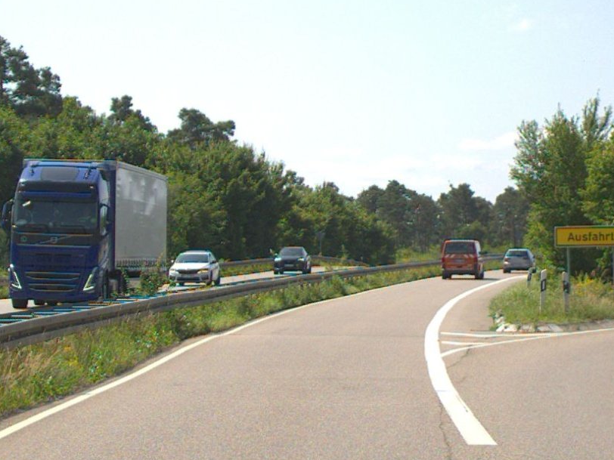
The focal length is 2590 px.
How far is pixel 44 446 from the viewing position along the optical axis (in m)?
20.4

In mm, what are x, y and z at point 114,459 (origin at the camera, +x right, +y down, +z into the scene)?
(-1450, 1718, 19476)

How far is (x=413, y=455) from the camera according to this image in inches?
790

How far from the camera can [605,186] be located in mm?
74824

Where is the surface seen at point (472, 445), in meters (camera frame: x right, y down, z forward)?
(1.37, 1.77, 21.39)

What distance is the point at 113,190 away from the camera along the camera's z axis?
69.5m

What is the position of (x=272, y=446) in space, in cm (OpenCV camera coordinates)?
(-28, 172, 2079)

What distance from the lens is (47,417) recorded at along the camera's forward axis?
24.2m

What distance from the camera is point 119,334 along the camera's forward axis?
1392 inches

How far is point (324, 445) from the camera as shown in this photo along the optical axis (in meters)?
20.9

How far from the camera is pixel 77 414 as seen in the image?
24.7 m

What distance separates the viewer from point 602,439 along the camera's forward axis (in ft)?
73.2
